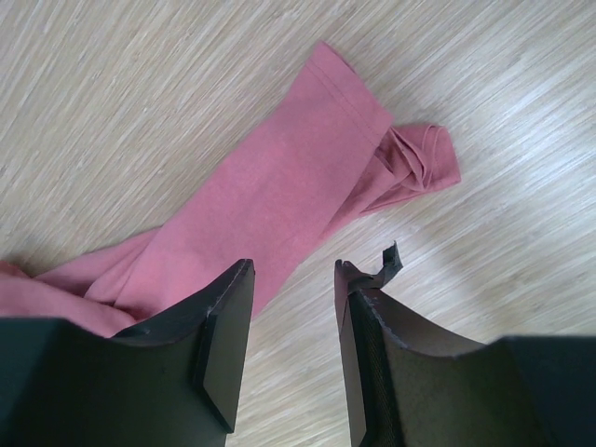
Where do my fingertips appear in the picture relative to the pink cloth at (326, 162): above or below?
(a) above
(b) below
(b) below

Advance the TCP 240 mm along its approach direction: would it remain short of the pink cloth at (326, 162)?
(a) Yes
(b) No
(b) No

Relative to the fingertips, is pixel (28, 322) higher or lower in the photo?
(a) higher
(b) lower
(b) lower

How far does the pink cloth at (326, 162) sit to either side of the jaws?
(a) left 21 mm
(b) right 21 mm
(b) right 21 mm

